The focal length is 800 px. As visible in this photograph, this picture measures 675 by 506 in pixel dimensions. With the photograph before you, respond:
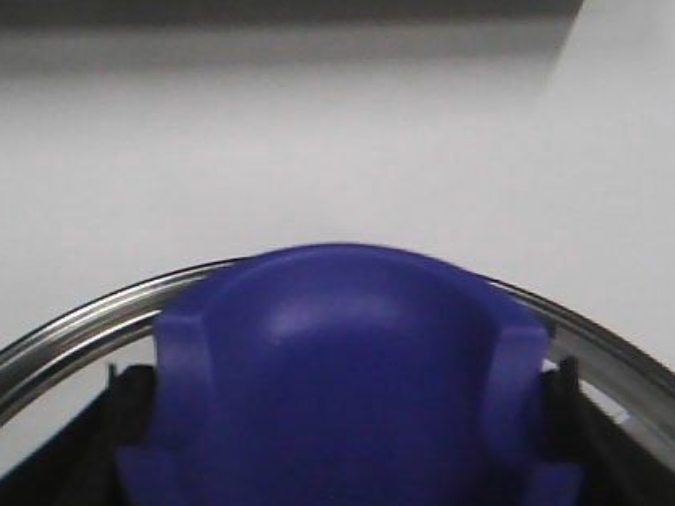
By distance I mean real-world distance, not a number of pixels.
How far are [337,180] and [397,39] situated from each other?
0.08 meters

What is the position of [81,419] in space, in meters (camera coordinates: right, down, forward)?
(-0.031, 0.020, 0.099)

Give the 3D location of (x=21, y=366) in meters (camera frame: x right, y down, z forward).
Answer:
(-0.067, 0.024, 0.173)

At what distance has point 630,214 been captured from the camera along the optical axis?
20.36 inches

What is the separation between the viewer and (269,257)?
0.409 feet

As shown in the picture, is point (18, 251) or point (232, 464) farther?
point (18, 251)

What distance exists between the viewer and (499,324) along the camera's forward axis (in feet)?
0.38

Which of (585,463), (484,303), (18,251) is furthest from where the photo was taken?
(18,251)

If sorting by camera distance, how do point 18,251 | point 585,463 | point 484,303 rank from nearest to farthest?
point 585,463, point 484,303, point 18,251

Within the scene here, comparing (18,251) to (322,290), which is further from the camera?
(18,251)

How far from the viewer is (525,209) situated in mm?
484

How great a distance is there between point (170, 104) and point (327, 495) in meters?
0.30

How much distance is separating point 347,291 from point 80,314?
8.1 cm

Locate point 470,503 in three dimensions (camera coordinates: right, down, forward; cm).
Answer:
(1.7, 3.2, 10.5)

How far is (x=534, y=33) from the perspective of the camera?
44.1 centimetres

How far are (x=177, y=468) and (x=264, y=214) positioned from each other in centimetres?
32.0

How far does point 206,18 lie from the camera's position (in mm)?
371

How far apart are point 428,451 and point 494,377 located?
0.045 ft

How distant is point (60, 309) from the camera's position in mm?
396

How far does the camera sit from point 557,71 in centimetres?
45.6

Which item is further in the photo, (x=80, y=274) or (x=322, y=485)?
(x=80, y=274)

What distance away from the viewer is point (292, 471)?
10.9cm

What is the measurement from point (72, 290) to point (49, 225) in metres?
0.04
